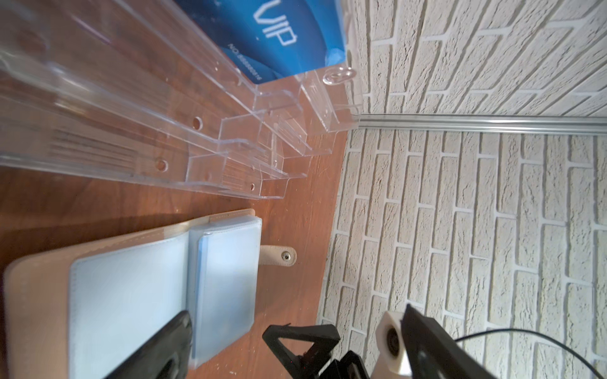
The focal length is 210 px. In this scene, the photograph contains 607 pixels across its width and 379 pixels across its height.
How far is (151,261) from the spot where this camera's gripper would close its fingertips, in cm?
8.9

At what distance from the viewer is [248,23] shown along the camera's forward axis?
8.4cm

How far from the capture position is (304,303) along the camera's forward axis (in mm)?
478

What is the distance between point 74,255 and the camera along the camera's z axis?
0.095 m

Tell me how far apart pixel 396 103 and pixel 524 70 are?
259 millimetres

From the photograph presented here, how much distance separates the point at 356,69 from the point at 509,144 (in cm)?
47.9

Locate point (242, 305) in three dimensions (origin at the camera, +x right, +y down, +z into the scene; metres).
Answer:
(-0.048, 0.087, 0.181)

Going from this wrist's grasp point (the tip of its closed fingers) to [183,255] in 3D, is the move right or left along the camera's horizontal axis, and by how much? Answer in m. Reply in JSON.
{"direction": "left", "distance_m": 0.075}

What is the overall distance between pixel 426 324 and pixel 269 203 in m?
0.206

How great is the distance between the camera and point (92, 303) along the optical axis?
0.100 m

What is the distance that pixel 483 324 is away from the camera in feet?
1.787

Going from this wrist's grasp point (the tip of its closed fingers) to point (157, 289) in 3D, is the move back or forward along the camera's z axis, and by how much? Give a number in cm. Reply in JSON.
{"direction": "forward", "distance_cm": 3.0}

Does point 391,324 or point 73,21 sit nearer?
point 73,21

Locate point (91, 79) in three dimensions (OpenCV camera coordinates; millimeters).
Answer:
(-92, -48, 94)

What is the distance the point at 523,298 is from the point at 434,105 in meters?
0.516

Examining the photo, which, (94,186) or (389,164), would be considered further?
(389,164)

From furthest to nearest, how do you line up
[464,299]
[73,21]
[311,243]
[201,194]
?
1. [464,299]
2. [311,243]
3. [201,194]
4. [73,21]

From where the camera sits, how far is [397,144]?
687 mm

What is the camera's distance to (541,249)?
1.743ft

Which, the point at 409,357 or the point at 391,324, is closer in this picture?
the point at 409,357

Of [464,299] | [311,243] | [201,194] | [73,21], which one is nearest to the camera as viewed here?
[73,21]

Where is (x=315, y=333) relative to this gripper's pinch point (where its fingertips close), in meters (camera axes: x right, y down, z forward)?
(0.018, 0.094, 0.142)

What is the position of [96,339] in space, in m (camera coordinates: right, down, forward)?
(-0.099, 0.066, 0.104)

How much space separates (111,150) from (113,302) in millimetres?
72

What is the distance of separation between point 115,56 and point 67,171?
5.5 cm

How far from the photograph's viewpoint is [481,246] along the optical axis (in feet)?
1.879

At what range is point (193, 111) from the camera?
0.144 m
